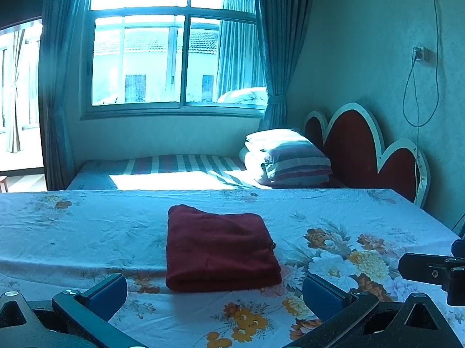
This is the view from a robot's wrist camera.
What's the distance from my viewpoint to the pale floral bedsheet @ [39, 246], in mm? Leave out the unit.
576
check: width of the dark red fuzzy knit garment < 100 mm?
No
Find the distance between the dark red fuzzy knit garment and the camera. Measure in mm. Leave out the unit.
549
